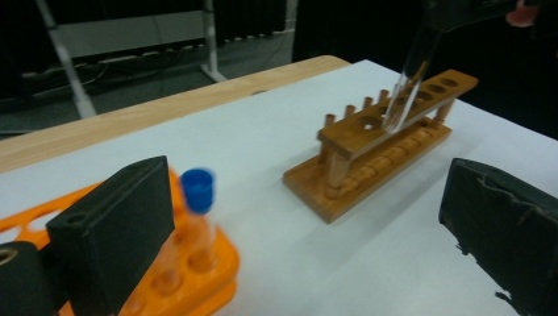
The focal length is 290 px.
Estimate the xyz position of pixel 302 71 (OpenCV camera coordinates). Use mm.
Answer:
(45, -172, 565)

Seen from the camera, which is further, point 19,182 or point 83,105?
point 83,105

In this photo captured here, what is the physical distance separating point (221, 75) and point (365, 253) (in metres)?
1.735

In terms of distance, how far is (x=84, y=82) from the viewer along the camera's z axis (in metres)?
1.652

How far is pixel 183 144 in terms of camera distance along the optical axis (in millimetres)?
336

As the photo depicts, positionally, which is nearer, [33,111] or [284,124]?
[284,124]

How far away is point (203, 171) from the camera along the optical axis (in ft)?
0.451

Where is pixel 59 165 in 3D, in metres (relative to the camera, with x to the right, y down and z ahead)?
(-0.228, 0.007, 0.294)

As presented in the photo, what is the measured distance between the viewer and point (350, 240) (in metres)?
0.252

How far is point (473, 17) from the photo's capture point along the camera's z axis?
0.157 m

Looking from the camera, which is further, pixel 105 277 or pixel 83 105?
pixel 83 105

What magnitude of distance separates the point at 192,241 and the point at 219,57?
2.155 m

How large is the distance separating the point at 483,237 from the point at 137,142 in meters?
0.340

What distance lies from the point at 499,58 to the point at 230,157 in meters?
0.805

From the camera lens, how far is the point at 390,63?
107.5 cm

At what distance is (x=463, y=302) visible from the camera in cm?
21.7

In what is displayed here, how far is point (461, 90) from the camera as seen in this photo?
0.314 metres

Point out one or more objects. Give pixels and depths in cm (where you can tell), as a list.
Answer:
- tube (409, 86): 18.9 cm
- wooden rack (383, 146)
